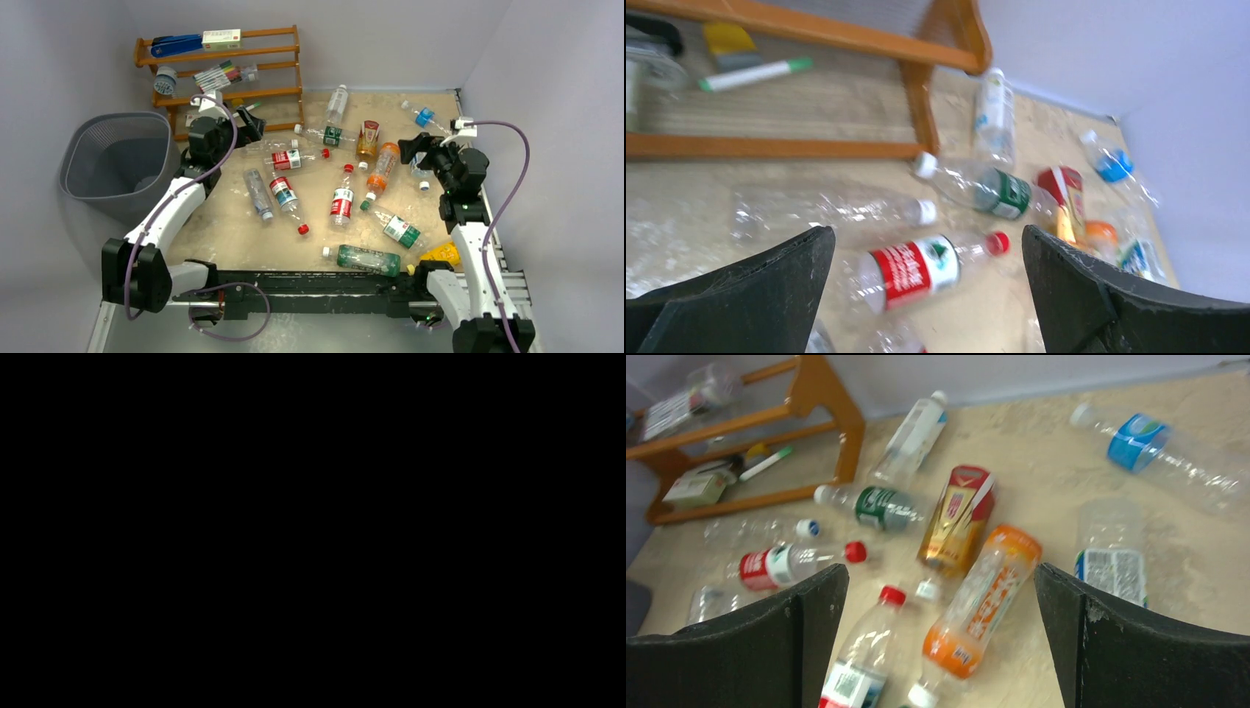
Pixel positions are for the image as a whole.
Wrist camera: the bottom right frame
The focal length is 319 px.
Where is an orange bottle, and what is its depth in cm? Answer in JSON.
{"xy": [986, 602], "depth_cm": 33.6}
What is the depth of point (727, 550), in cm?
59.6
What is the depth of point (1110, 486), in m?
0.420
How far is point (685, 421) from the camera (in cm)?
54.2
